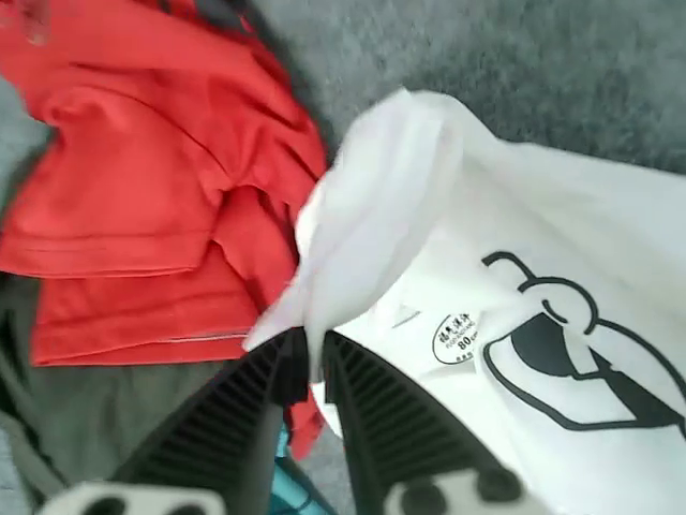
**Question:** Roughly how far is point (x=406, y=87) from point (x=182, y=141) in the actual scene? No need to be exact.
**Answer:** 108 mm

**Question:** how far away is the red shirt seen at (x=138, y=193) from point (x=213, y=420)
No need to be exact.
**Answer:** 154 mm

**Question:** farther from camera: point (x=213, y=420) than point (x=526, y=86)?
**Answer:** No

